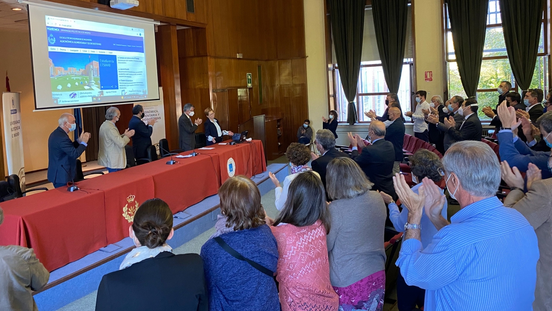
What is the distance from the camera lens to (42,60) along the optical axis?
6.15 metres

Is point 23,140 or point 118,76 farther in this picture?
point 23,140

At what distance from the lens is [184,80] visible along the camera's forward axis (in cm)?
955

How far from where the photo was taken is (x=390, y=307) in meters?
3.39

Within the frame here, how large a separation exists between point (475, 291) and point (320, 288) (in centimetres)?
99

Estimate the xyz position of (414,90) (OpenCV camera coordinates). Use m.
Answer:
(3.25, -1.53, 10.27)

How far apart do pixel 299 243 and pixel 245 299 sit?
17.0 inches

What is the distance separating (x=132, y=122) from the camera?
270 inches

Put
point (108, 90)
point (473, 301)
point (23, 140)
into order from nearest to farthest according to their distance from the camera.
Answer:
point (473, 301)
point (108, 90)
point (23, 140)

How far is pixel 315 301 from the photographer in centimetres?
238

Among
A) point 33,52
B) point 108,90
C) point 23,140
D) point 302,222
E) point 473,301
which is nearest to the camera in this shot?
point 473,301

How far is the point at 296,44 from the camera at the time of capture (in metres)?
11.2

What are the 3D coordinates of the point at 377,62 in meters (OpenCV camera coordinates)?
(2.49, -2.27, 10.70)

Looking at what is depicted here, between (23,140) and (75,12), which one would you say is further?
(23,140)

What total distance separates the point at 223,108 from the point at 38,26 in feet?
14.1

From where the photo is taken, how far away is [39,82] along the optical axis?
6.14 metres

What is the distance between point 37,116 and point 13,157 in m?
3.85

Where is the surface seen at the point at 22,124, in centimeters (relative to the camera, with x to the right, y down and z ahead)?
(-563, -70, 970)

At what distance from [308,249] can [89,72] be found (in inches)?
227

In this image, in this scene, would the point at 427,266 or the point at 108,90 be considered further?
the point at 108,90

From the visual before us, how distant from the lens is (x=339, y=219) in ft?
8.57

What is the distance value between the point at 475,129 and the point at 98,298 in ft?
18.6

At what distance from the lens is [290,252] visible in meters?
2.38
